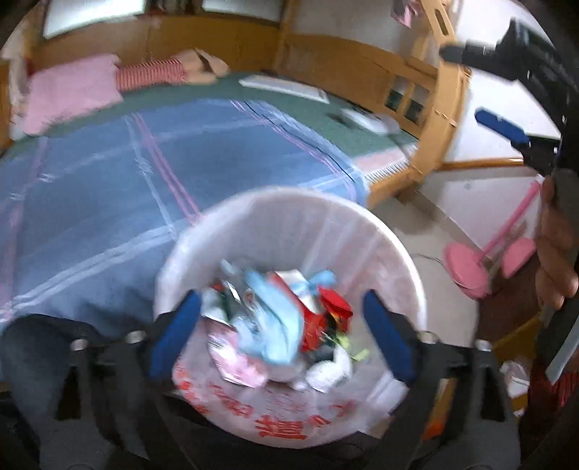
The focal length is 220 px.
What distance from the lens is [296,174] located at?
0.432 meters

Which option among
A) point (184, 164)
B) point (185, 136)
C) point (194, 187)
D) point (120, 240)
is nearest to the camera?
point (120, 240)

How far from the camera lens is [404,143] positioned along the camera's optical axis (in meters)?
0.852

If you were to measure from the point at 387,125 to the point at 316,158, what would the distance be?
611mm

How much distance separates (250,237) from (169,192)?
6.12 inches

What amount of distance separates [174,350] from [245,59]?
1.917 m

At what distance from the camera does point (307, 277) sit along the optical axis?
34.2cm

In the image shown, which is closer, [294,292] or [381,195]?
[294,292]

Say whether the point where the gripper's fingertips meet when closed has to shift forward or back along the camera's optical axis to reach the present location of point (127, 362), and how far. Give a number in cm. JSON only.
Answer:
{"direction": "back", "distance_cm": 7.9}

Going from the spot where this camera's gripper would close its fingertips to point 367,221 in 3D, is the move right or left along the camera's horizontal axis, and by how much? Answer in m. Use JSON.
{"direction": "right", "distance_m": 0.108}

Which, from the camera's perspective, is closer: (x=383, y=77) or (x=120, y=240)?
(x=120, y=240)

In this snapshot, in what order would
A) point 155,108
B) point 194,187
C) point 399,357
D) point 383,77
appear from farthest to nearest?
1. point 383,77
2. point 155,108
3. point 194,187
4. point 399,357

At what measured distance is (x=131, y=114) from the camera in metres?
0.543

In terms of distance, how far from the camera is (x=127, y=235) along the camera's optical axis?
250mm

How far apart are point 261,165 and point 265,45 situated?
166.8 cm

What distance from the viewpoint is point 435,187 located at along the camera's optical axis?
111.8cm

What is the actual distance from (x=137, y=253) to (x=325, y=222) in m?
0.249

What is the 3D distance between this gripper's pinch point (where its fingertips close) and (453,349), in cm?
10.0

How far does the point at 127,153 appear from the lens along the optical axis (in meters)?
0.378

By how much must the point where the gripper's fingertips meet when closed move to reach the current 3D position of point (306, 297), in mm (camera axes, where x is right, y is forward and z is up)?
(37, 172, -56)

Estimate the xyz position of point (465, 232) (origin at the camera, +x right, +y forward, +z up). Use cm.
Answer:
(115.5, 103.2, 0.3)

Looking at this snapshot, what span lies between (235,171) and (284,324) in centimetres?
28.4

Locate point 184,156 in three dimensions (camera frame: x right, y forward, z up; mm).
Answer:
(-195, 403, 155)

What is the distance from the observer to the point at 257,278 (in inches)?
10.41

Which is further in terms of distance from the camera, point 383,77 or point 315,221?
point 383,77

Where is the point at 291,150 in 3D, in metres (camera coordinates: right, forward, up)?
(0.025, 0.504, 0.195)

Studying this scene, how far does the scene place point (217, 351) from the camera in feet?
0.766
